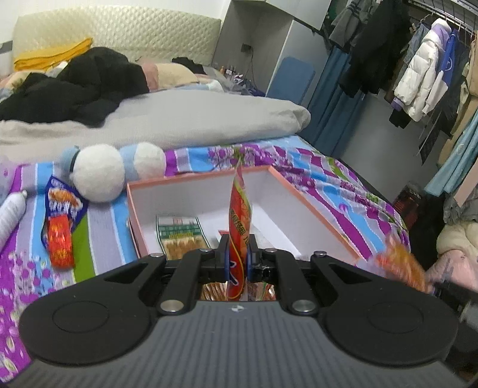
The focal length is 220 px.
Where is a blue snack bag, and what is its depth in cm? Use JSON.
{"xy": [62, 198], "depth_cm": 36.4}
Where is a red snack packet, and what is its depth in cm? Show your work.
Position in the image: (239, 208)
Endpoints: (229, 230), (249, 231)
Span in the image = √((249 − 229)² + (231 − 230)²) = 20 px
Real span ≈ 1.1 cm
Distance from the camera = focal length × real span ÷ span in the image = 220 × 1.1 ÷ 20 = 12.1 cm
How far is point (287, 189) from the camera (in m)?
0.509
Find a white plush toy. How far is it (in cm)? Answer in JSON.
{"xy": [100, 170], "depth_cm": 40.8}
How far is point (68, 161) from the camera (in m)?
0.395
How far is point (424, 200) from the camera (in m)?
1.365
